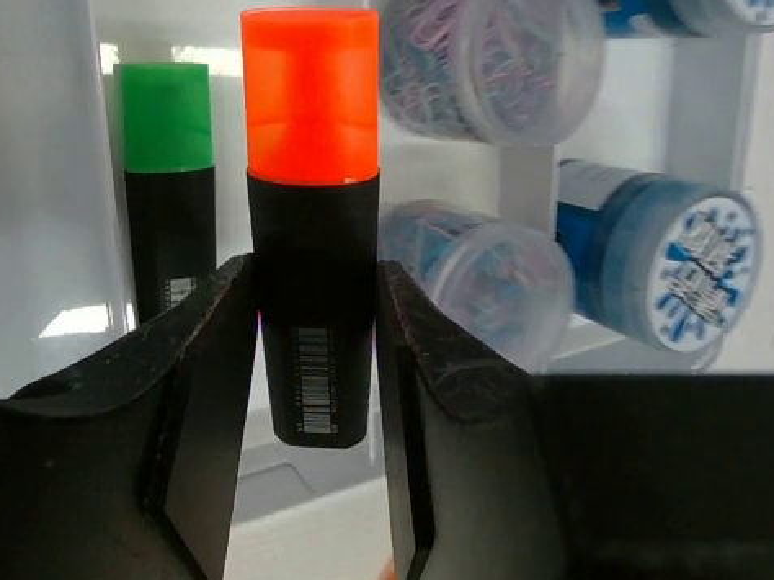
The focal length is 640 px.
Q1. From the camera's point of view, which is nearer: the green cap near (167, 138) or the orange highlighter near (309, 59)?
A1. The orange highlighter.

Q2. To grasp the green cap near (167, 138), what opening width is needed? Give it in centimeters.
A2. 2.6 centimeters.

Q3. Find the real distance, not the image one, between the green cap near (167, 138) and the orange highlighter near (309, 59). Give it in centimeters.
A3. 9.1 centimeters.

